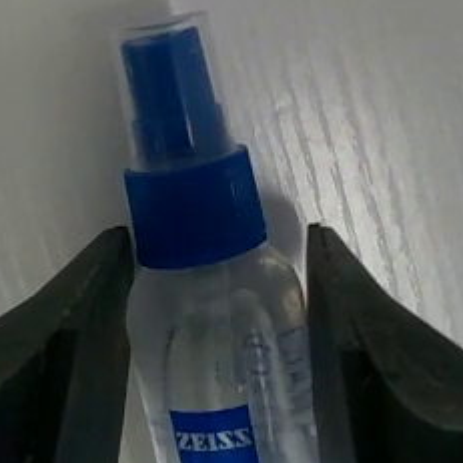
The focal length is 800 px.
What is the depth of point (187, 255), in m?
0.131
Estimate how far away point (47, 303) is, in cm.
10.4
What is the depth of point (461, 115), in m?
0.160
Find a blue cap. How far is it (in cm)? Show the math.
Pixel: (191, 181)
Opposite edges: (167, 23), (204, 262)
Apparent size = sqrt((204 - 167)**2 + (262 - 23)**2) = 242 px
True size ~ 4.2 cm
Distance from the camera = focal length * true size / apparent size = 800 * 4.2 / 242 = 13.9 cm
